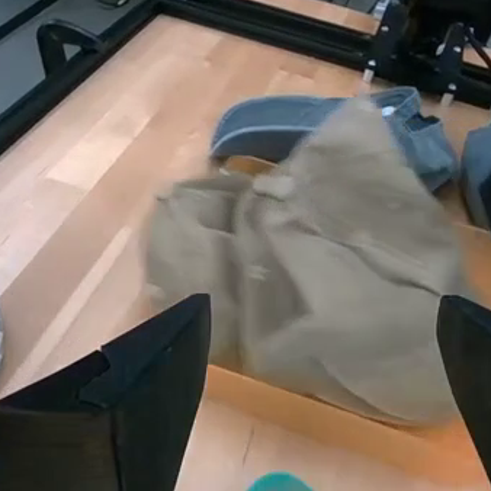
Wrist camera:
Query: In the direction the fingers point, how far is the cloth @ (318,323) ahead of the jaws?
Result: About 13.5 cm, forward only.
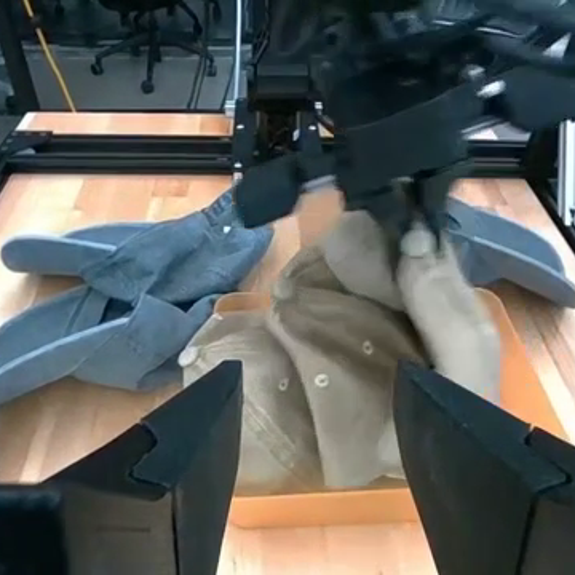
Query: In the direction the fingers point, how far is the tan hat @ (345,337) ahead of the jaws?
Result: About 21.8 cm, forward only.
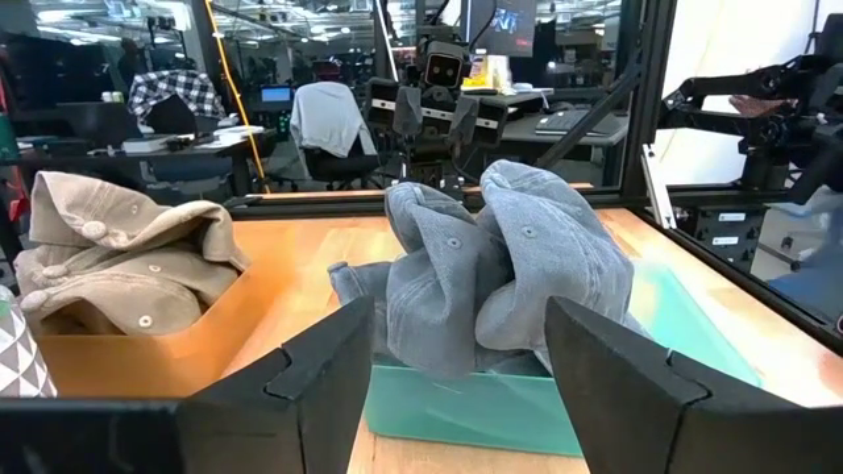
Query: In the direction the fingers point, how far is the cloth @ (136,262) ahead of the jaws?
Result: About 21.4 cm, forward only.
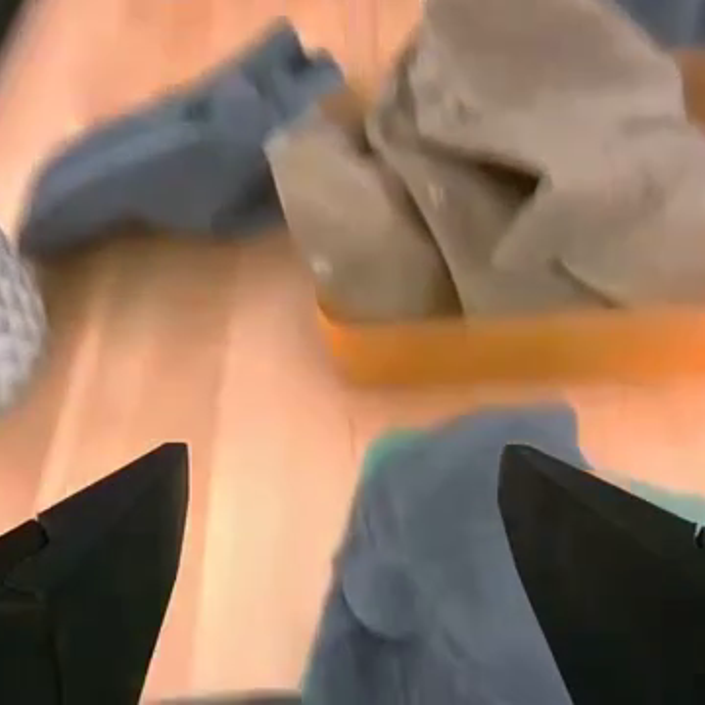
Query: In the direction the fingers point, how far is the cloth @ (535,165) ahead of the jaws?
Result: About 17.5 cm, forward only.
